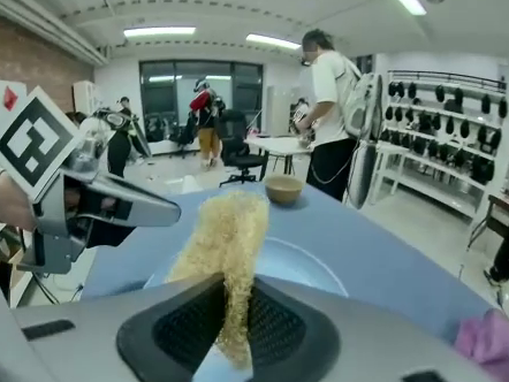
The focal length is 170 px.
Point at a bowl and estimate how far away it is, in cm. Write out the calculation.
Pixel: (278, 195)
Edges: (266, 190), (301, 190)
Size in pixels = 301 − 266 = 35 px
Actual size ≈ 8.7 cm
Distance from the camera = focal length × actual size ÷ size in pixels = 170 × 8.7 ÷ 35 = 42.3 cm
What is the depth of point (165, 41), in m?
3.126
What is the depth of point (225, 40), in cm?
323.6
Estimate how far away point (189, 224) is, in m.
0.366
